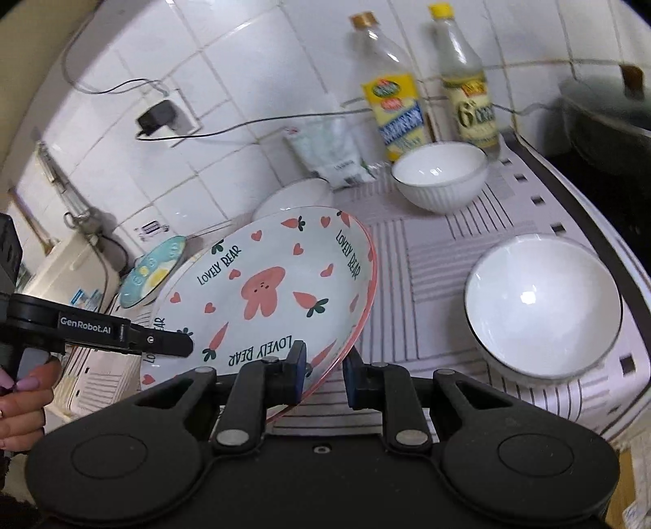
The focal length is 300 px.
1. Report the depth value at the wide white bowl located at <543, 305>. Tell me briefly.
Approximately 19.2 cm.
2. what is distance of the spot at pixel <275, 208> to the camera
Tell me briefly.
Close to 45.3 cm.
